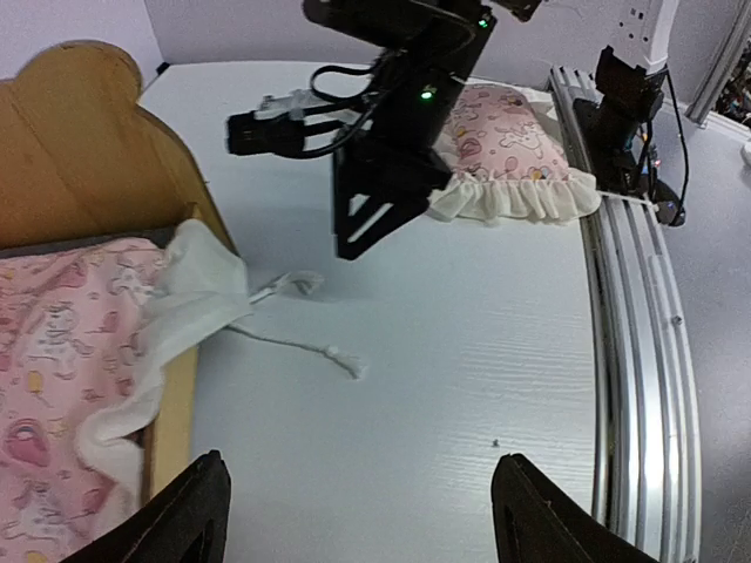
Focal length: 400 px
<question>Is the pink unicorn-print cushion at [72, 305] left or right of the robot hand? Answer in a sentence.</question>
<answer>The side of the gripper that the pink unicorn-print cushion at [72, 305] is on is the left.</answer>
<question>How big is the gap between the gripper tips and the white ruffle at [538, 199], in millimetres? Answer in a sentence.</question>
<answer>Distance from the claw tips to the white ruffle at [538, 199] is estimated at 387 mm.</answer>
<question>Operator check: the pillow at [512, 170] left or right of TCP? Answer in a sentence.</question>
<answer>Aligning the TCP with the pillow at [512, 170] requires a shift to the right.</answer>
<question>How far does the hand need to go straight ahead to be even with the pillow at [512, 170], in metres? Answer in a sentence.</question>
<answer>The along-axis distance from the fingertips to the pillow at [512, 170] works out to 0.347 m.</answer>
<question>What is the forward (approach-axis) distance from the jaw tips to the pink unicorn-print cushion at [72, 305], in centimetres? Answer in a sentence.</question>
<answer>The approach-axis offset between the TCP and the pink unicorn-print cushion at [72, 305] is 13.3 cm.</answer>
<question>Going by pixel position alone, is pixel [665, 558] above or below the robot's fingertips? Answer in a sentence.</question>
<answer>In the photo, pixel [665, 558] is below the robot's fingertips.</answer>
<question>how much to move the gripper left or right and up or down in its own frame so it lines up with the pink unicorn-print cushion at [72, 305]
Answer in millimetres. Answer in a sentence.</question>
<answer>To center the pink unicorn-print cushion at [72, 305] on the tool axis, the gripper moves 202 mm left and 28 mm down.</answer>
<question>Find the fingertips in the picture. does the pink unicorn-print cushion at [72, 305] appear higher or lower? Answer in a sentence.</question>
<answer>The pink unicorn-print cushion at [72, 305] is higher in the picture.</answer>
